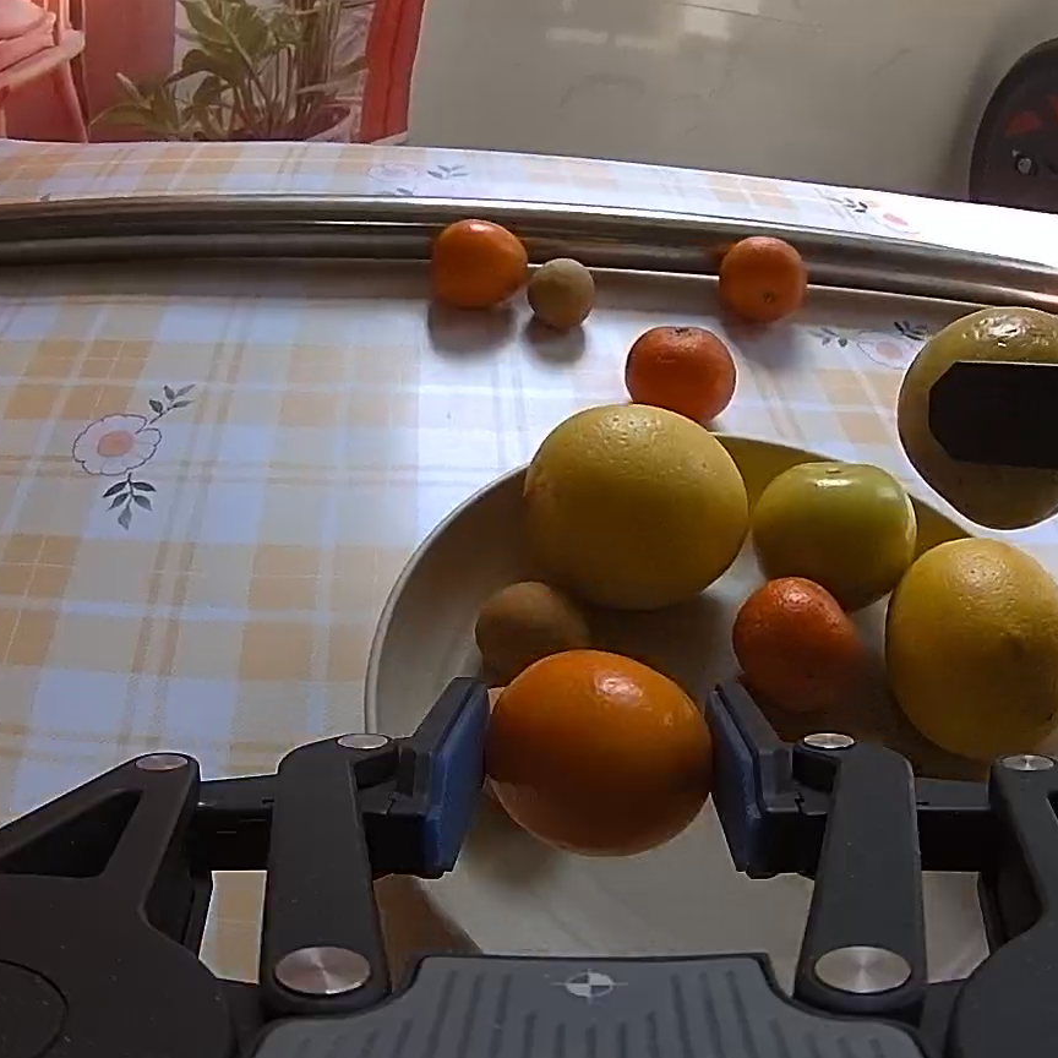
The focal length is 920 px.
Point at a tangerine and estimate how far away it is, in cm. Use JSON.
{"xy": [598, 753], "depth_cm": 12.8}
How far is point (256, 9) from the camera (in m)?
0.881
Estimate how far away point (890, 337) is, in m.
0.406
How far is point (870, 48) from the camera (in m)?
1.405
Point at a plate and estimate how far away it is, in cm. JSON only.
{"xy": [517, 896], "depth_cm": 17.9}
